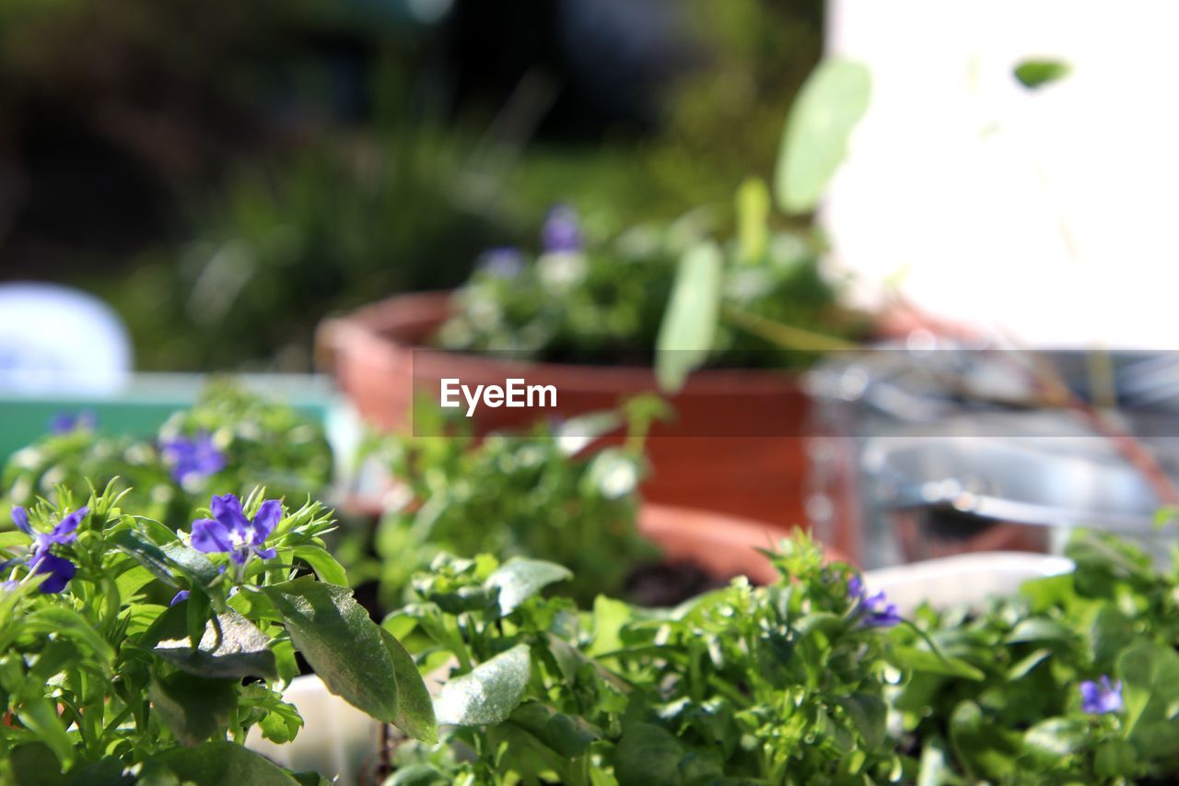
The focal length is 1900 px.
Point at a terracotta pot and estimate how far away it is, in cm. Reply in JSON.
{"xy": [685, 452], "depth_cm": 106.0}
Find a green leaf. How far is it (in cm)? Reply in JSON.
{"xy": [820, 131], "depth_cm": 98.7}
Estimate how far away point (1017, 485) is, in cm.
94.5
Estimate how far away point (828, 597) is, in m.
0.643
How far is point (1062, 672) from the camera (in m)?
0.705
